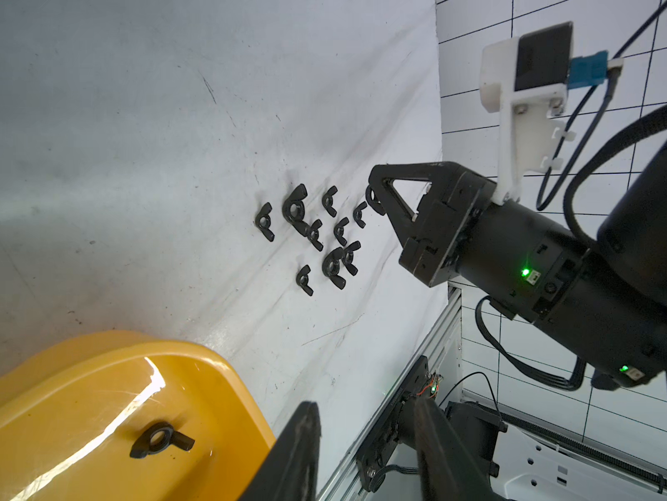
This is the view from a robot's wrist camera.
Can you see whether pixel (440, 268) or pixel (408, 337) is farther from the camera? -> pixel (408, 337)
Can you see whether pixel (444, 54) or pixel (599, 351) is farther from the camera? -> pixel (444, 54)
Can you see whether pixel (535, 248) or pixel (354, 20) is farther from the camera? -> pixel (354, 20)
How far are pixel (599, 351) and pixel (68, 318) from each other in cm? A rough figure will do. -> 26
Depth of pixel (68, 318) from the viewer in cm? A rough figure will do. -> 15
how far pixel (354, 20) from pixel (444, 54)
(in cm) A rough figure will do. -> 25
